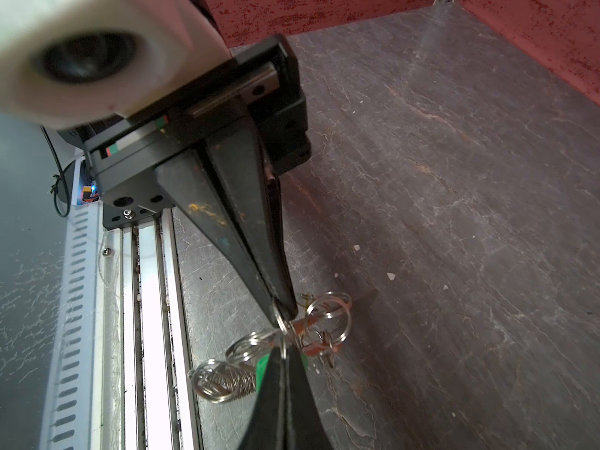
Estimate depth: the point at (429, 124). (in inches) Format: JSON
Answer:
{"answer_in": 16.7}
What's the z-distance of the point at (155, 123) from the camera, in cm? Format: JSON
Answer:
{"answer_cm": 10.0}
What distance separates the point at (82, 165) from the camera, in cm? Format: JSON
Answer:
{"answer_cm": 35.3}
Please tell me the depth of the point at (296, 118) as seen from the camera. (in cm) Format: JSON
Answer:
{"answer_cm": 12.8}
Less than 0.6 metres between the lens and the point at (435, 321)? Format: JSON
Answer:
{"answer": true}
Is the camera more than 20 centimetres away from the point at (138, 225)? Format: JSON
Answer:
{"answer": true}
